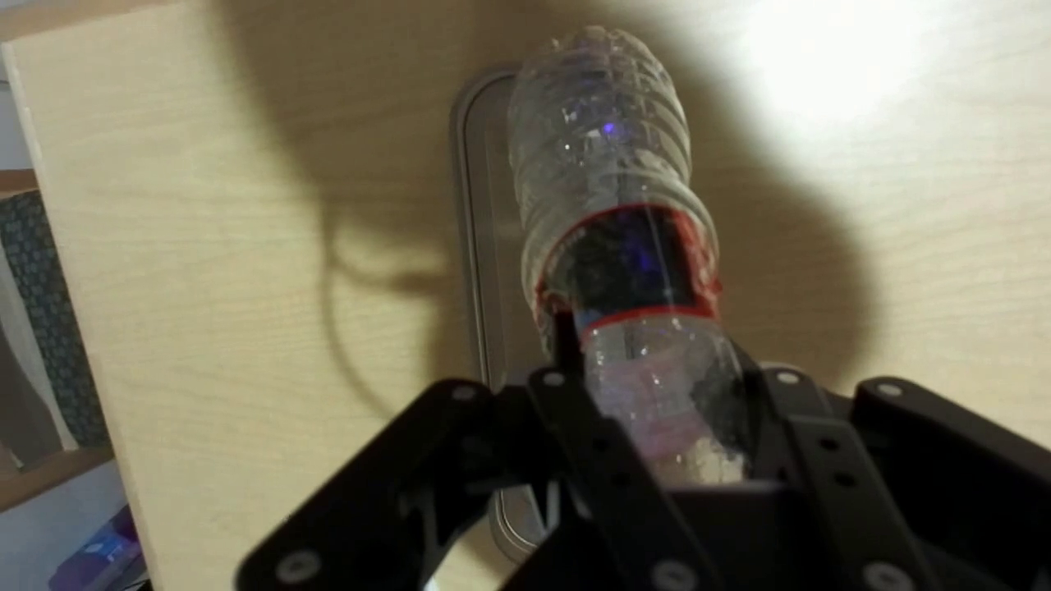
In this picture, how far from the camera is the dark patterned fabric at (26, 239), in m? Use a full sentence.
In this image, the depth of the dark patterned fabric at (26, 239) is roughly 0.837 m.
